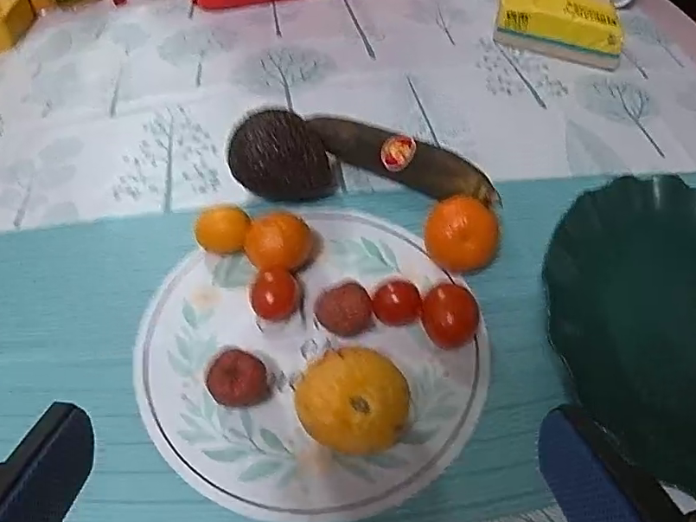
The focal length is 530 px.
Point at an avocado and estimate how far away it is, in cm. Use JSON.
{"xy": [277, 157], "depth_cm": 33.3}
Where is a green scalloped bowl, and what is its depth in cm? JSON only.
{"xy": [656, 270], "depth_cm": 30.6}
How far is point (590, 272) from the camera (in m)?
0.30
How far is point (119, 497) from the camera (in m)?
0.25
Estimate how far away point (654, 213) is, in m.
0.33
